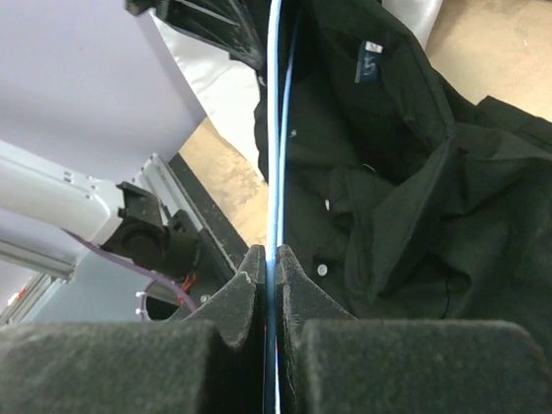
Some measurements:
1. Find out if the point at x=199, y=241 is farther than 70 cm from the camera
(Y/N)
N
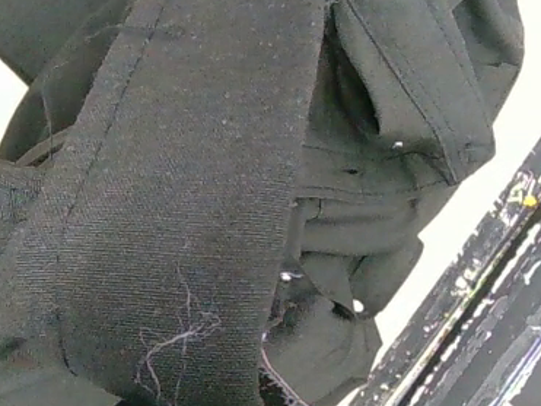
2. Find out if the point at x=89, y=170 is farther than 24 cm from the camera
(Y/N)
N
